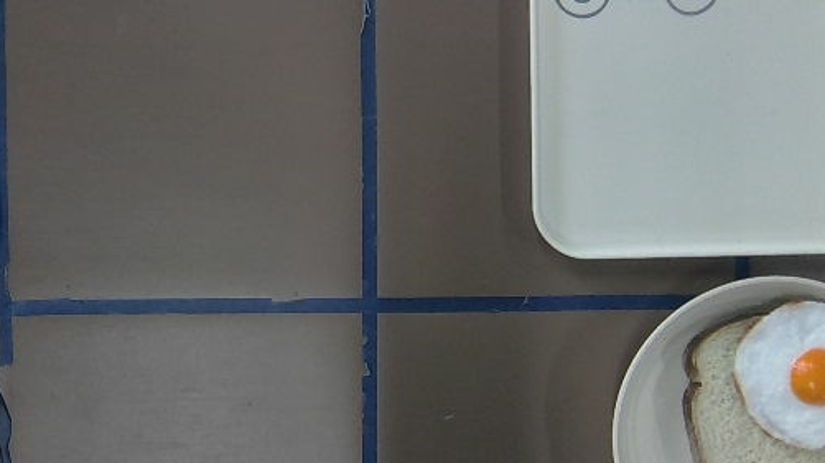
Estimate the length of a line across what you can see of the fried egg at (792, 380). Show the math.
True size ≈ 8.2 cm
Endpoints: (792, 303), (792, 444)
Size in the image = 444 − 303 = 141 px
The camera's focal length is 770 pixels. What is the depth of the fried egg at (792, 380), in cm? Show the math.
Depth = focal length × true size / size in the image = 770 × 8.2 / 141 = 44.8 cm
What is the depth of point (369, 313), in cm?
49.6
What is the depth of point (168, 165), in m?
0.49
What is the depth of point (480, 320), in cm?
49.5
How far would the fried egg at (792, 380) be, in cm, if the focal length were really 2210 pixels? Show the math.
Depth = focal length × true size / size in the image = 2210 × 8.2 / 141 = 128.5 cm
